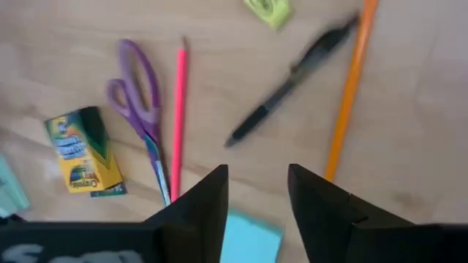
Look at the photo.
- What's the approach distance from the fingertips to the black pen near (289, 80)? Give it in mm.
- Roughly 93 mm ahead of the tips.
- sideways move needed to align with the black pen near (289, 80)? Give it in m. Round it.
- 0.03 m right, approximately.
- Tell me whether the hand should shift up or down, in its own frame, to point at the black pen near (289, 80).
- The gripper should go up.
